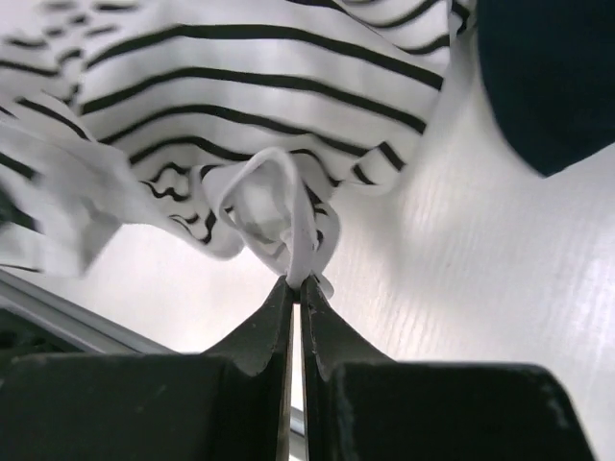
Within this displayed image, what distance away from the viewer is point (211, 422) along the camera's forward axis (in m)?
0.030

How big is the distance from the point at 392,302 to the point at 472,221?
2.65 inches

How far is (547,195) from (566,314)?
6.3 cm

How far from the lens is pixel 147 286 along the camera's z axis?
0.324m

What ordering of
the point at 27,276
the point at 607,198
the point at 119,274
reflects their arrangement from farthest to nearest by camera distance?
the point at 27,276 → the point at 119,274 → the point at 607,198

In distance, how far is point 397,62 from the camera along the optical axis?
0.180m

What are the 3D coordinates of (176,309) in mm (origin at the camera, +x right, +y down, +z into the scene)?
(-109, 63, 311)

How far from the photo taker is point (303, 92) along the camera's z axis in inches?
7.09

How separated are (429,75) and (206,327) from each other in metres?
0.236

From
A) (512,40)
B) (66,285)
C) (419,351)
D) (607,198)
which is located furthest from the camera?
(66,285)

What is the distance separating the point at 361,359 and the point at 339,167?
138 millimetres

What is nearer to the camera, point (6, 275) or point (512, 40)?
point (512, 40)

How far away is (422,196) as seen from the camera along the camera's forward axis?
222mm

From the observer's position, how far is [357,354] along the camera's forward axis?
7.7 centimetres

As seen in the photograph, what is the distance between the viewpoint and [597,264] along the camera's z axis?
186 mm

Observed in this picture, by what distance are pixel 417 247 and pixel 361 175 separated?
0.056 metres

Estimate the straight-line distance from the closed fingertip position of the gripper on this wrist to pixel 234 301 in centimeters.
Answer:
14.8

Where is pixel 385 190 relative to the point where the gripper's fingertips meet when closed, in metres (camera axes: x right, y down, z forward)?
(0.051, -0.046, 0.078)

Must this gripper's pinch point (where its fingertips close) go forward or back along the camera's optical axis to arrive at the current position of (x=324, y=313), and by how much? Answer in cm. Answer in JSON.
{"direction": "back", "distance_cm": 4.4}

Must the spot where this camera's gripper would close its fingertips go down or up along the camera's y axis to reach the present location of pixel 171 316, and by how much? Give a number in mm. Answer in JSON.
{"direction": "down", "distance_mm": 49}

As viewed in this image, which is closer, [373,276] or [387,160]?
[387,160]

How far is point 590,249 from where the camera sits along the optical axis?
0.614 ft

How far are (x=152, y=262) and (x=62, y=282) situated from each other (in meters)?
0.130

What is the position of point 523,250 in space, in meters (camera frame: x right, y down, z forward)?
(0.116, 0.009, 0.200)

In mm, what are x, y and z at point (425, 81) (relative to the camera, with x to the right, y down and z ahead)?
(58, -75, 184)

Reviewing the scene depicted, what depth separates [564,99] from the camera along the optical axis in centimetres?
15.5

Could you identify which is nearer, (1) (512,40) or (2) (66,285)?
(1) (512,40)
